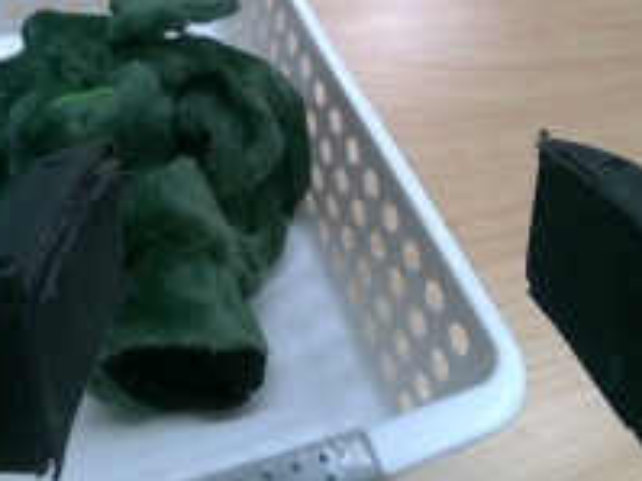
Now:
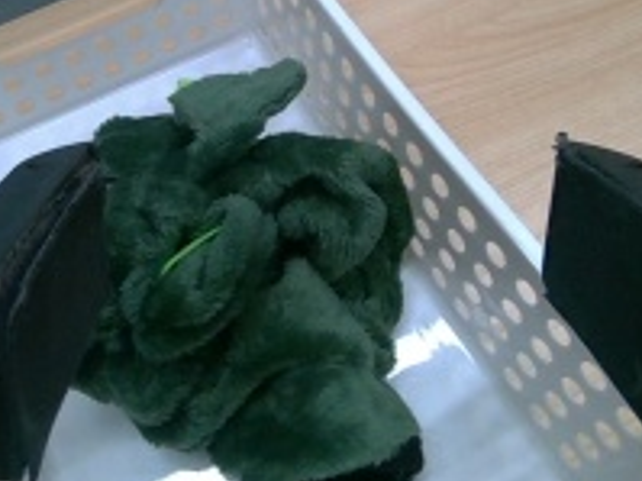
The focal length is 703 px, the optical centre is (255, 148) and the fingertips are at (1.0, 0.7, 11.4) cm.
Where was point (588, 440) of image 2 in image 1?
[423, 378]
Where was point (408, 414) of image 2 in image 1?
[258, 332]
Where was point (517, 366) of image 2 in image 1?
[375, 312]
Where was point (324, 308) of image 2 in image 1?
[199, 197]
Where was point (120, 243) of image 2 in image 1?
[24, 76]
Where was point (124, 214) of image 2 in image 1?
[35, 57]
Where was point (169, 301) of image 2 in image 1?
[50, 123]
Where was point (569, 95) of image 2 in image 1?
[488, 125]
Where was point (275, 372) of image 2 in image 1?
[139, 244]
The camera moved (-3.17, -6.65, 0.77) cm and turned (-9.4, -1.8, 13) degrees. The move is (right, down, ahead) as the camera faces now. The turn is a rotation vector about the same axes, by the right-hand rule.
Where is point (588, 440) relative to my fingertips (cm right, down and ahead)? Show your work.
Same point in image 1: (423, 378)
Lens distortion: small
Corrected for the turn = (423, 378) rotated by (9.4, 1.8, -13) degrees = (474, 214)
Parallax in y = 214 - 440 = -226 px
Pixels from centre = 214 - 148 = 66 px
Depth = (focal length × move down - pixels from centre × move ahead) / parallax = (703 × (-6.65) - 66 × 0.77) / (-226) = (-4674.95 - 50.82) / (-226) = -4725.77 / (-226) = 20.9 cm
Right of the camera ≈ 10.0 cm
Down from the camera ≈ 8.8 cm
From the fingertips = (right, down, depth) - fingertips = (10.0, 8.8, 20.9) - (1.0, 0.7, 11.4) = (9.0, 8.1, 9.5) cm
Would closing now pinch that exact spot? no
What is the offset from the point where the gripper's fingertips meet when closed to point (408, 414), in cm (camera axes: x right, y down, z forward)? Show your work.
Same point in image 1: (258, 332)
Lens distortion: small
Corrected for the turn = (258, 332) rotated by (9.4, 1.8, -13) degrees = (307, 206)
Parallax in y = 206 - 414 = -208 px
Pixels from centre = 206 - 148 = 58 px
Depth = (focal length × move down - pixels from centre × move ahead) / parallax = (703 × (-6.65) - 58 × 0.77) / (-208) = (-4674.95 - 44.66) / (-208) = -4719.61 / (-208) = 22.7 cm
Right of the camera = (x - centre x) × depth / focal length = (408 - 255) × 22.7 / 703 = 4.9 cm
Down from the camera = (y - centre y) × depth / focal length = (414 - 148) × 22.7 / 703 = 8.6 cm
From the fingertips = (right, down, depth) - fingertips = (4.9, 8.6, 22.7) - (1.0, 0.7, 11.4) = (3.9, 7.9, 11.3) cm
Would closing now pinch that exact spot? no
